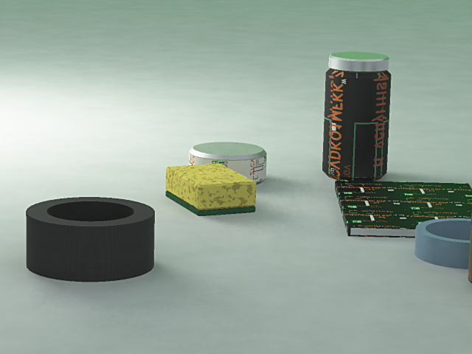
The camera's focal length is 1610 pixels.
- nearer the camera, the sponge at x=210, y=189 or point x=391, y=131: The sponge at x=210, y=189.
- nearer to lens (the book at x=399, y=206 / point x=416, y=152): The book at x=399, y=206.
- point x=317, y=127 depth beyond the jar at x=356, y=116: 1.1ft.
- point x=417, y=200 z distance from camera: 5.4ft.
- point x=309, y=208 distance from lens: 5.4ft.
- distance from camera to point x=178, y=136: 6.6ft.
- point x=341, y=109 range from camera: 5.7ft.
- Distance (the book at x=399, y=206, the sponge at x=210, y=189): 0.6ft.
